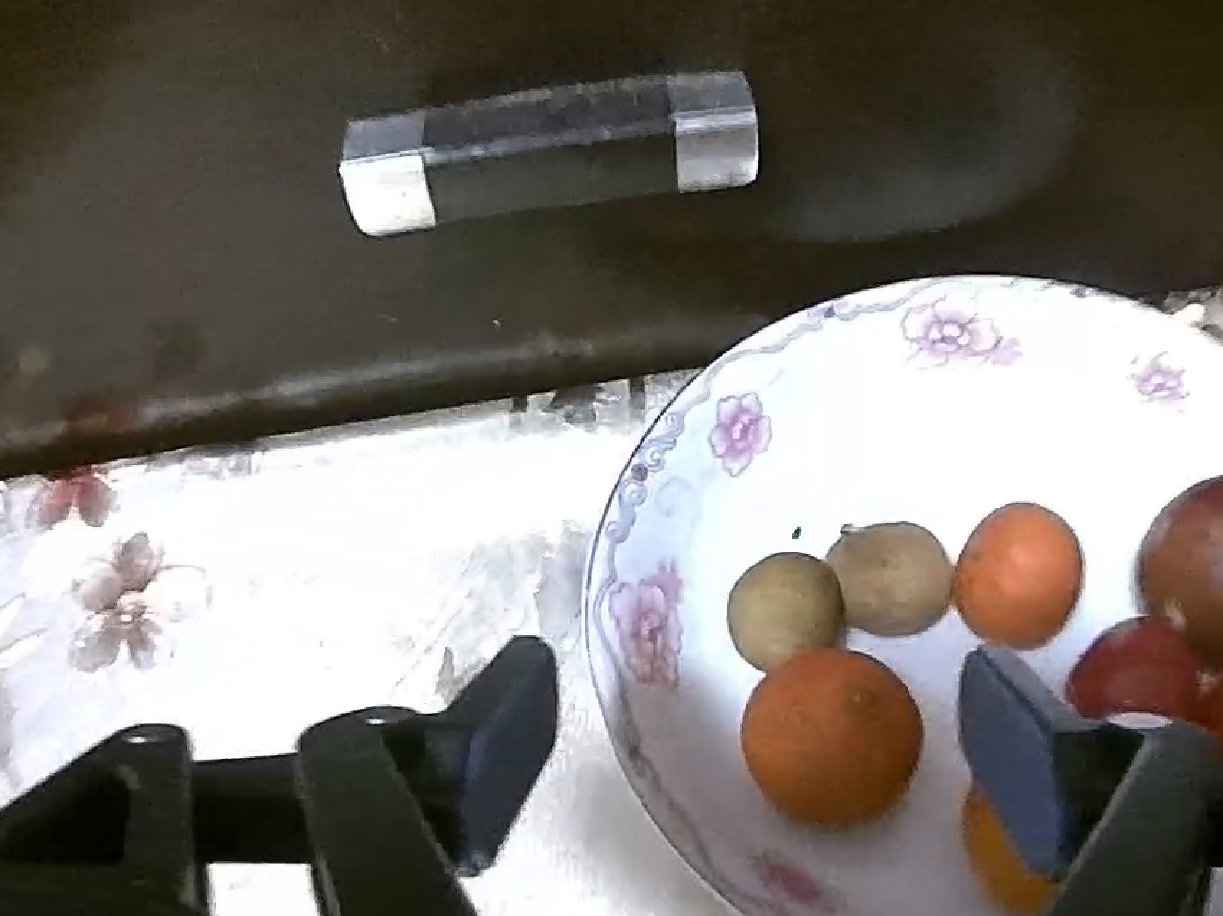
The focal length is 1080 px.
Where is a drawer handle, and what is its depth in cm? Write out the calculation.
Location: (543, 149)
Endpoints: (340, 179), (758, 121)
Span in the image = √((758 − 340)² + (179 − 121)²) = 422 px
Real span ≈ 9.0 cm
Depth = focal length × real span / span in the image = 1080 × 9.0 / 422 = 23.0 cm
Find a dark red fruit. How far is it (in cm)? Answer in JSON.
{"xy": [1222, 573], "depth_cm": 20.5}
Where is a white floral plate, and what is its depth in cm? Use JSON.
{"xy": [746, 422], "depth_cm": 26.1}
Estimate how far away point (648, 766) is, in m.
0.194
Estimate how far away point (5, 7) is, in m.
0.178
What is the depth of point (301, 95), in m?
0.214
